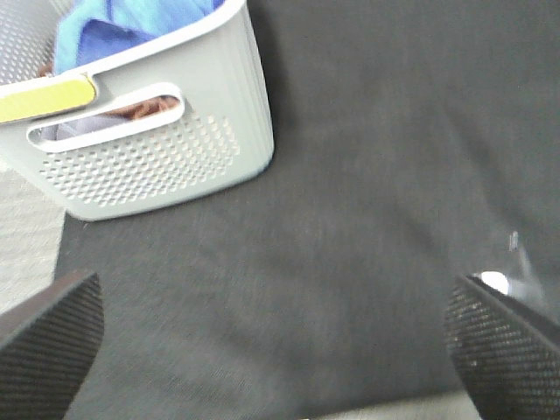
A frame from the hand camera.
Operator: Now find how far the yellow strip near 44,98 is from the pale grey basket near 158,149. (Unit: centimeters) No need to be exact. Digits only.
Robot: 10
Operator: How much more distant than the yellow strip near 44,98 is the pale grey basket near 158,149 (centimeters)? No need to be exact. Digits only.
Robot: 8
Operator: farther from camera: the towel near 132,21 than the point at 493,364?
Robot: Yep.
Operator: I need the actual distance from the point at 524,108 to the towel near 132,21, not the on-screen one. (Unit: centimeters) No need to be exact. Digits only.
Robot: 44
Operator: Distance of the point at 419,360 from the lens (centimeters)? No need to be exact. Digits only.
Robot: 34
